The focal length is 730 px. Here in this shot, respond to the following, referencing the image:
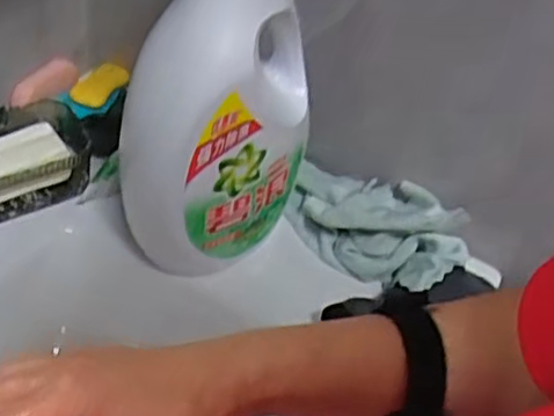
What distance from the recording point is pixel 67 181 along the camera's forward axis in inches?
28.17

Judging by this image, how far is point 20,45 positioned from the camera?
0.771 meters

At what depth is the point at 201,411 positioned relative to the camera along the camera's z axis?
0.331 m

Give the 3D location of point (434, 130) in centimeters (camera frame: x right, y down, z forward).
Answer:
(15.9, -7.7, 80.3)

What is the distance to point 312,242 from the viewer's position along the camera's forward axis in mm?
724

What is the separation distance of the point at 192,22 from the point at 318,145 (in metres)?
0.269

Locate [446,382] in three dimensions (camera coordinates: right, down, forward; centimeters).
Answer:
(8.6, 9.0, 37.9)

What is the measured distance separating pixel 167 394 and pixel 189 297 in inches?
13.95

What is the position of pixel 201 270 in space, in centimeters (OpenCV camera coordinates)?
(-7.3, 6.1, 69.4)

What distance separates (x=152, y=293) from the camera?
0.675m

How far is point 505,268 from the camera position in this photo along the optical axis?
757 mm

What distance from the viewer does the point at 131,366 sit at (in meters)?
0.332

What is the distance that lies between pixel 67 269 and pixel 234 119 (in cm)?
23.1

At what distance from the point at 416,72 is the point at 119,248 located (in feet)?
1.082

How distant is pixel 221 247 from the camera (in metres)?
0.666

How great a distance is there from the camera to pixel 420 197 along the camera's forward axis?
0.746 meters

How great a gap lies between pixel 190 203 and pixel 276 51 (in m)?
0.143
